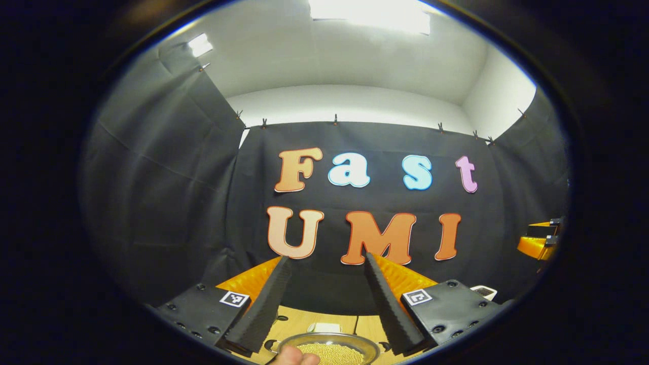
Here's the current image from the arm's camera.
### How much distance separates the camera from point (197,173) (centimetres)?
55.6 cm.

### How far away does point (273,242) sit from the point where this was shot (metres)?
0.608 m.

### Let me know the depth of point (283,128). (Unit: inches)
31.2 in.

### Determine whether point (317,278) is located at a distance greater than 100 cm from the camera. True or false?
False.

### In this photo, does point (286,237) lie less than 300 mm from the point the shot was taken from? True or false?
False.

